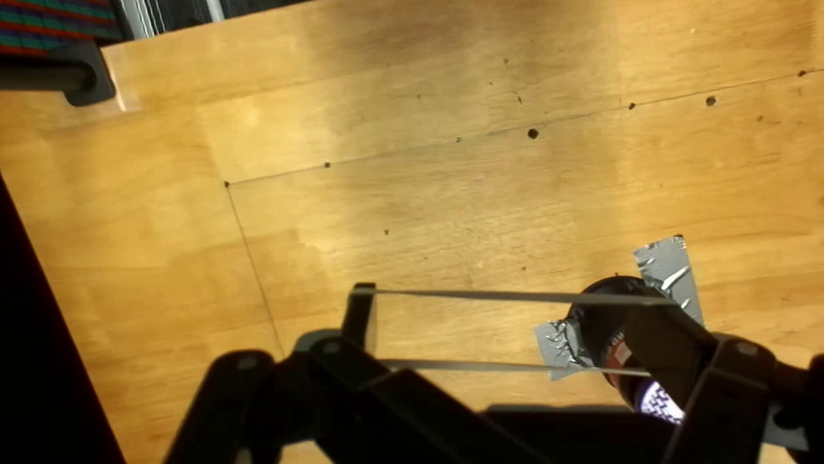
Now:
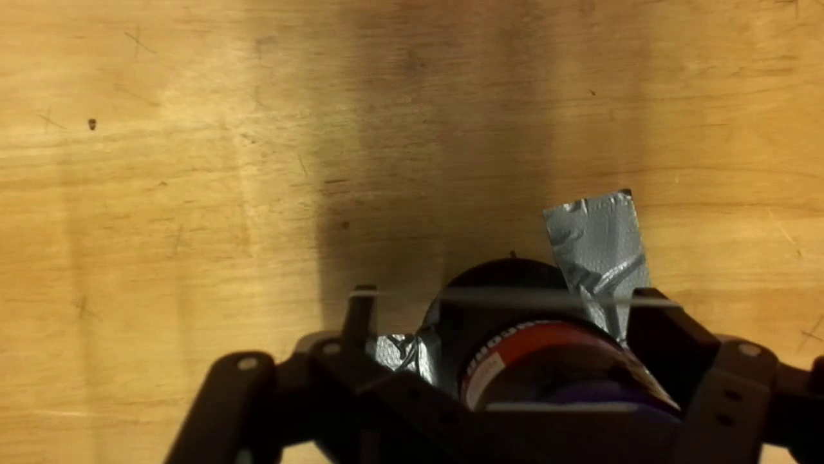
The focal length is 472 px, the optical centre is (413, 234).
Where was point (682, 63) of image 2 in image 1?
[712, 164]
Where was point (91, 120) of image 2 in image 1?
[385, 230]
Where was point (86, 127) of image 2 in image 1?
[383, 234]
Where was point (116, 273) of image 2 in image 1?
[403, 304]
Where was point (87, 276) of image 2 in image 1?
[388, 307]
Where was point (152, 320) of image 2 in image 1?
[423, 325]
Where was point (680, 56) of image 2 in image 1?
[711, 160]
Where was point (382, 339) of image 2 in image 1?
[546, 323]
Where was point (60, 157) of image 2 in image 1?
[370, 250]
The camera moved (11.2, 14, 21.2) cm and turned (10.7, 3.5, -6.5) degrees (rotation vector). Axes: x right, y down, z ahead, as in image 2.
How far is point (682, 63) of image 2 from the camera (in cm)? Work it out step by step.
Same point in image 1: (712, 164)
Lens distortion: small
Without the rotation = (712, 164) rotated by (-10.7, -3.5, 6.5) degrees = (673, 285)
Parallax in y = 285 - 63 = 222 px
Pixels from centre = 285 - 234 = 51 px
Depth = (focal length × move down - pixels from centre × move ahead) / parallax = (472 × 14 - 51 × 21.2) / 222 = (6608 - 1081.2) / 222 = 5526.8 / 222 = 24.9 cm
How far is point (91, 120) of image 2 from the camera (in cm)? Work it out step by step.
Same point in image 1: (385, 230)
Lens distortion: small
Without the rotation = (385, 230) rotated by (-10.7, -3.5, 6.5) degrees = (351, 314)
Parallax in x = 351 - 91 = 260 px
Pixels from centre = 351 - 413 = -62 px
Depth = (focal length × move right - pixels from centre × move ahead) / parallax = (472 × 11.2 - (-62) × 21.2) / 260 = (5286.4 - (-1314.4)) / 260 = 6600.8 / 260 = 25.4 cm
